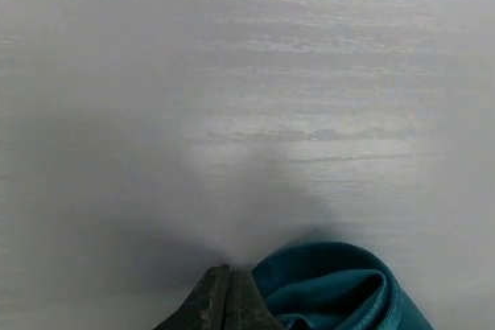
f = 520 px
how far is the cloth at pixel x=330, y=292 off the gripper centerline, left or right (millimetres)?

Right: 31 millimetres.

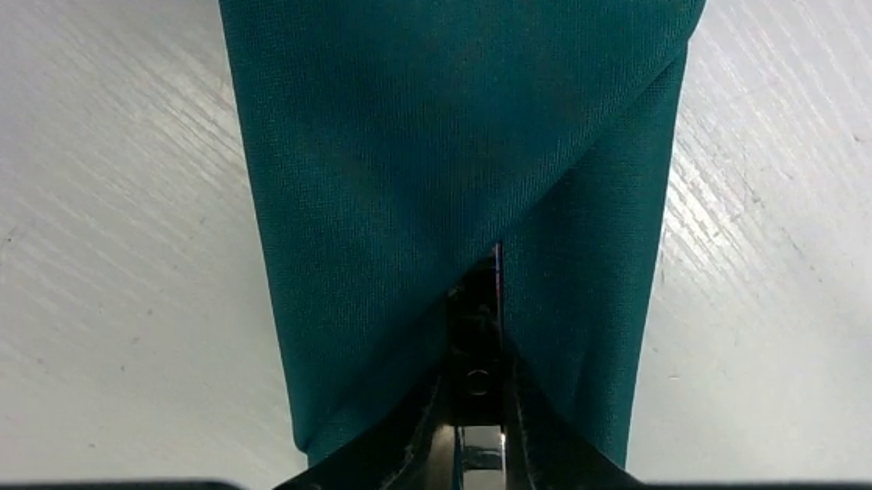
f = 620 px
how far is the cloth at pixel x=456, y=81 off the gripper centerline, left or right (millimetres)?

Left: 4 millimetres.

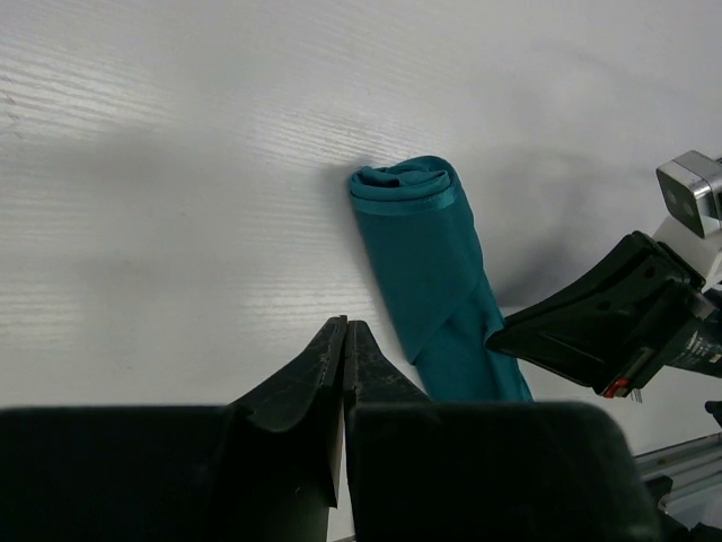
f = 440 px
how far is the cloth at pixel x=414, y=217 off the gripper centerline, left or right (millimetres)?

Right: 37 millimetres.

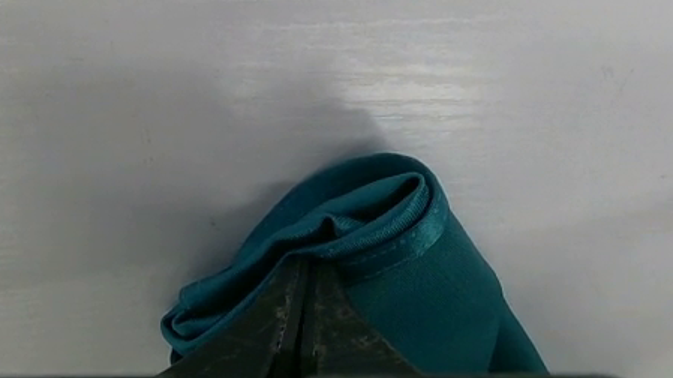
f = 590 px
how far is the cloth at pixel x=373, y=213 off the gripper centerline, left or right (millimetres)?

Right: 17 millimetres.

